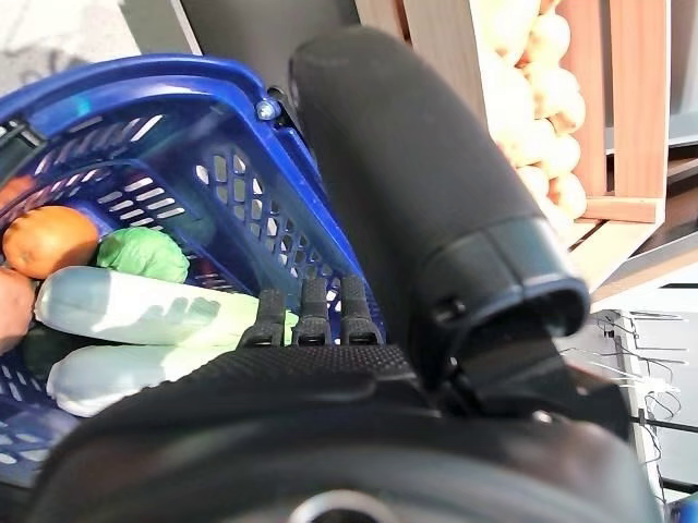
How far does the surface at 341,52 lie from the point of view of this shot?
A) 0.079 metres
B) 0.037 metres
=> A
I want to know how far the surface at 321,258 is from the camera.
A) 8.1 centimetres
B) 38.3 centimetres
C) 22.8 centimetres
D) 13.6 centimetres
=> B
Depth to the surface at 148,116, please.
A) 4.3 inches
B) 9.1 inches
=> B
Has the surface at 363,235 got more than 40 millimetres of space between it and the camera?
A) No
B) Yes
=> B
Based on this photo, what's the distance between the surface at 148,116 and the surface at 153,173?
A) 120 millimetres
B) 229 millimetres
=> A
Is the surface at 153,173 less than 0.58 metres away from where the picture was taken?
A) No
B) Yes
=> B
